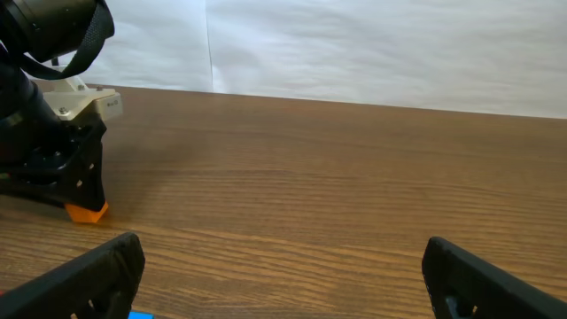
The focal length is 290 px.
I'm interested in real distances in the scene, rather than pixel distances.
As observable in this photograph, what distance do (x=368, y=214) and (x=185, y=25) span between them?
49.8 cm

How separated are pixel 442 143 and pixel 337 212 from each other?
0.870ft

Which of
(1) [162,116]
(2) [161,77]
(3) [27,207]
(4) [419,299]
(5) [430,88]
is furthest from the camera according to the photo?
(2) [161,77]

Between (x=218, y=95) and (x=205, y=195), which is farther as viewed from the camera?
(x=218, y=95)

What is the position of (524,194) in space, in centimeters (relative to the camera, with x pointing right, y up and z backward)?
(32.6, -4.3, -38.6)

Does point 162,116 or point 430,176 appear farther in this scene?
point 162,116

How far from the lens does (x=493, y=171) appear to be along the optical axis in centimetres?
42.8

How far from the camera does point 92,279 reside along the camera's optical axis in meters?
0.074

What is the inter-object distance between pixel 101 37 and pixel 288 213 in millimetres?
249

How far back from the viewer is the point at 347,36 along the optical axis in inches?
21.58

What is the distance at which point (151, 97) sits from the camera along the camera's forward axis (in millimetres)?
608

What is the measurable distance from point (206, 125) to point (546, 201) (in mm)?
513

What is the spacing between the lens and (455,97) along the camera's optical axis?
589 millimetres

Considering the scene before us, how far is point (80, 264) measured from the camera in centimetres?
7.4

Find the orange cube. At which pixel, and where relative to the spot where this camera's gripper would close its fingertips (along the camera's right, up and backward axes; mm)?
(87, 212), offset (-208, -22, -207)

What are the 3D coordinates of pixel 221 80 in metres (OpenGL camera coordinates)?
(-0.132, 0.178, -0.627)

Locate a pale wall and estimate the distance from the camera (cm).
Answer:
(372, 53), 56.0 cm

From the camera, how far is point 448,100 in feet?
1.948

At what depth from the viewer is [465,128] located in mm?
537
